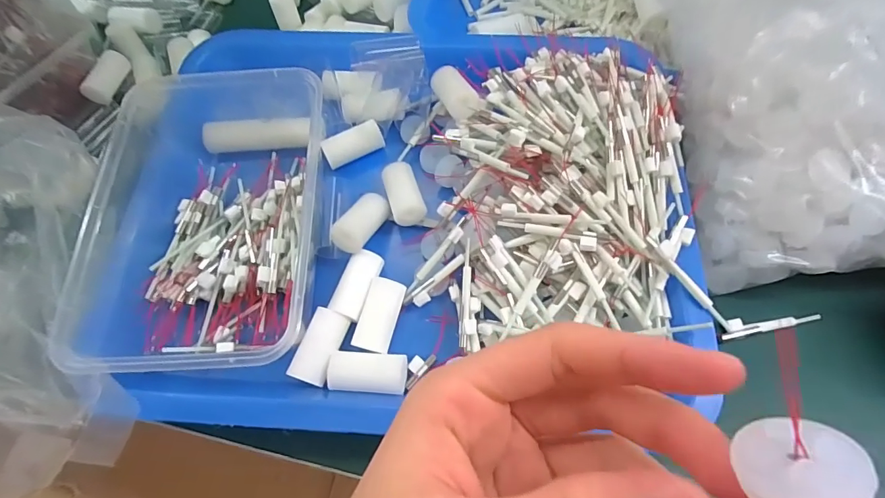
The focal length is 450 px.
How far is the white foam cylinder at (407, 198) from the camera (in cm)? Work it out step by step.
Opposite edges: (392, 162), (413, 225)
Physical span: about 4.2 cm
Span in the image = sqrt((413 - 392)^2 + (225 - 162)^2) = 66 px
Distance = focal length * physical span / span in the image = 450 * 4.2 / 66 = 28.6 cm
